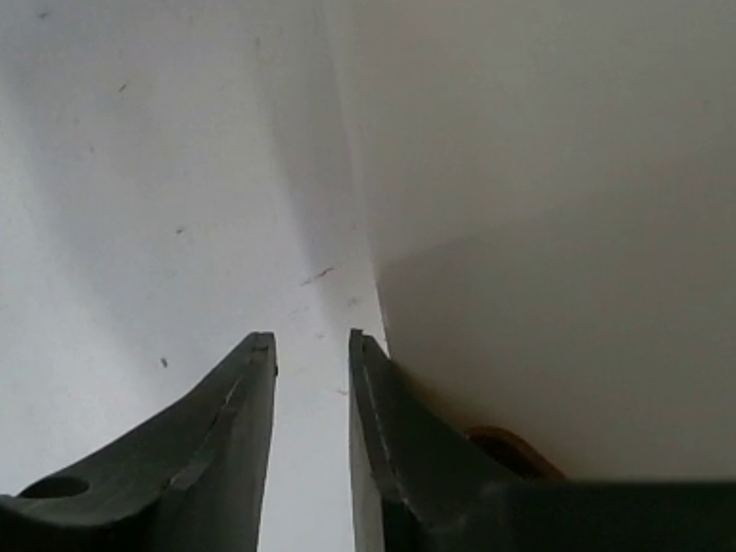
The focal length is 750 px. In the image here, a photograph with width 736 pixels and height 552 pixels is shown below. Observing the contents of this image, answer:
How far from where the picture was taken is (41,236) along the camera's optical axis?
229 millimetres

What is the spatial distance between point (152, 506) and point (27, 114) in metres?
0.18

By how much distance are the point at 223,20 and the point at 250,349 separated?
146 mm

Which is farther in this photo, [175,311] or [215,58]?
[175,311]

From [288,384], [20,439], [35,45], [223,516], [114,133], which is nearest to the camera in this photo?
[223,516]

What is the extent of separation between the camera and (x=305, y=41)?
25.7 cm

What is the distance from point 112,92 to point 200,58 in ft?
0.10

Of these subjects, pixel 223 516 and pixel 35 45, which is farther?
pixel 35 45

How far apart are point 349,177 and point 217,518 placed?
0.22m

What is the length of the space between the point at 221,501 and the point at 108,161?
0.576 ft

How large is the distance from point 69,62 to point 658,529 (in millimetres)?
219

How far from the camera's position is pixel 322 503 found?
14.27 inches

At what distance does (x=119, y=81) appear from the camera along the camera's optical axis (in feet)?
0.74

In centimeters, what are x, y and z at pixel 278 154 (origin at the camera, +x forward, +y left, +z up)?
(26.9, 3.2, 4.4)

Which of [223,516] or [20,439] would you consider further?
[20,439]

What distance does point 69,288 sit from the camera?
0.24 m

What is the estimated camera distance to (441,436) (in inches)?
3.60

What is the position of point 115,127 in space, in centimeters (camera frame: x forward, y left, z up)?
(23.0, 7.8, 4.6)

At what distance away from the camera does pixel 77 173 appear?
0.749 ft

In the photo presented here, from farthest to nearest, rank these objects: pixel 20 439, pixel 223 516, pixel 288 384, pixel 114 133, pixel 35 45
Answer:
pixel 288 384 > pixel 20 439 > pixel 114 133 > pixel 35 45 > pixel 223 516

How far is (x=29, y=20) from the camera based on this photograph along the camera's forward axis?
0.667 ft

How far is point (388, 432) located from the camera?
92 millimetres

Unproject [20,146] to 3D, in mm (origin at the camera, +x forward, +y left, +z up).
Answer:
(215, 102, 38)
